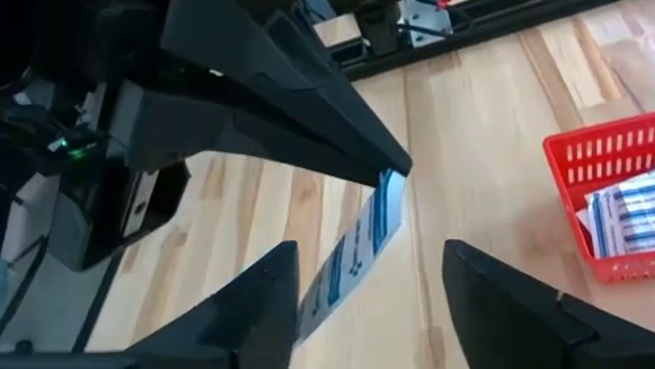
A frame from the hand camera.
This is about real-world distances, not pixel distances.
[request] Calculate the distance from point column 147, row 294 to point column 135, row 95. A rough figure will do.
[reply] approximately 42 cm
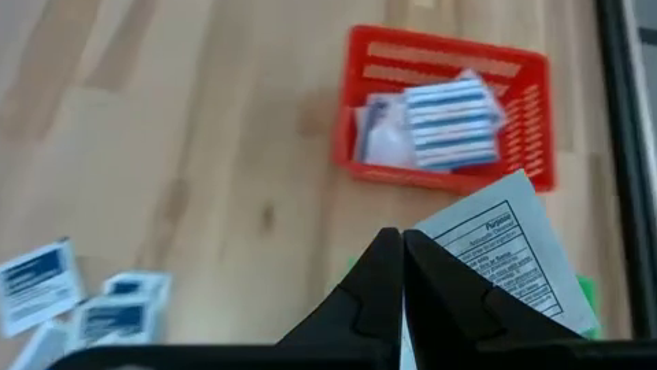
[request] Calculate the distance from point column 192, row 298 to point column 122, row 298. A rough figure will do.
[reply] approximately 4 cm
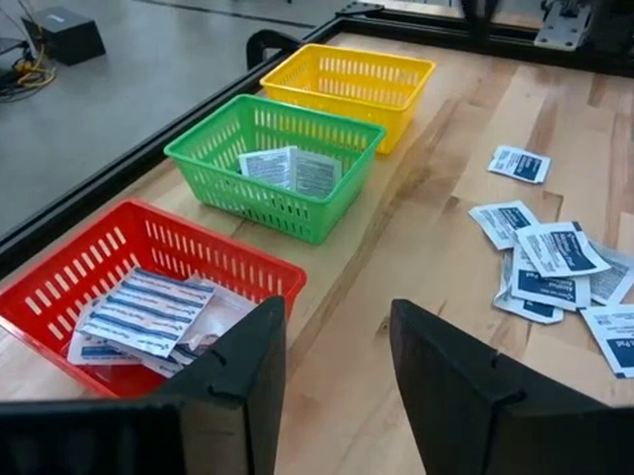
[request] Calculate the distance from point column 83, row 151 to the red basket at column 148, row 293. A rough figure will do.
[reply] approximately 215 cm
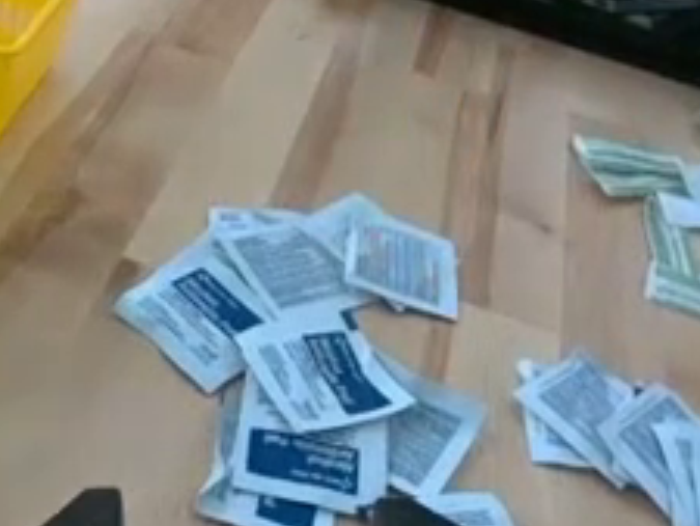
[request] Calculate the distance from point column 353, row 175 to the pale green-beige strips at column 686, row 213. A rough figure will do.
[reply] approximately 17 cm
